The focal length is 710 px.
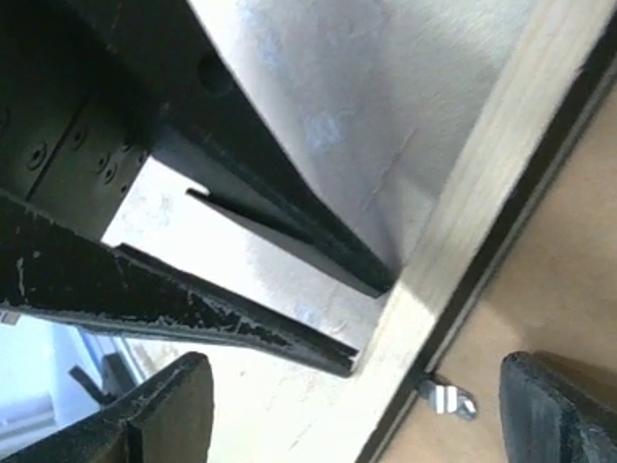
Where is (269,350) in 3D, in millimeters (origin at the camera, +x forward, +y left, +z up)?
(171, 9, -29)

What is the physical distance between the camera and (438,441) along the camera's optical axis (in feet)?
0.582

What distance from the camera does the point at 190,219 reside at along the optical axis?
32.6cm

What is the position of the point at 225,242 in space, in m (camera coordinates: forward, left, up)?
(0.294, 0.033, -0.005)

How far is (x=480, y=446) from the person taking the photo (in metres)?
0.164

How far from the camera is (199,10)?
276 mm

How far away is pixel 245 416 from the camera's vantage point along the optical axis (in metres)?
0.318

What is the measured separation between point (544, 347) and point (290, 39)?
0.129 meters

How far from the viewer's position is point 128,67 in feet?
0.441

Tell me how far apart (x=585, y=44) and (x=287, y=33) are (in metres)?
0.127

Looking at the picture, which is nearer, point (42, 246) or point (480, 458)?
point (42, 246)

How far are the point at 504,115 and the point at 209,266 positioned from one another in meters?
0.208

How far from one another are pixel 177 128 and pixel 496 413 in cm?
9.5

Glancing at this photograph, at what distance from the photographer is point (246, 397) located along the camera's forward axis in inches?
12.21

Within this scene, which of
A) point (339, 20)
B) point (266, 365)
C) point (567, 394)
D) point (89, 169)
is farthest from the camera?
point (266, 365)

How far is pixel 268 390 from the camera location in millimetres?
290

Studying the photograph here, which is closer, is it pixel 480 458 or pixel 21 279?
pixel 21 279

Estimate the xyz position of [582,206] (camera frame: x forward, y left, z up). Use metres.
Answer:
(0.127, -0.051, 0.005)

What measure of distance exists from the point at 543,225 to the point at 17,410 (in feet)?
2.376

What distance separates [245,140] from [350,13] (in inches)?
2.27

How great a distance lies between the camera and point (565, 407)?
0.337 feet

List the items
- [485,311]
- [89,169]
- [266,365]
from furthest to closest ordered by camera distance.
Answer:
[266,365] > [89,169] > [485,311]
